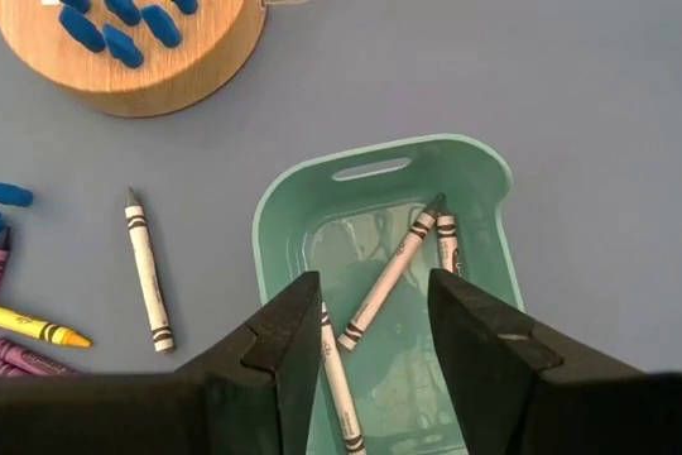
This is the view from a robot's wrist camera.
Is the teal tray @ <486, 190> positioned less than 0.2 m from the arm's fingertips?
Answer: yes
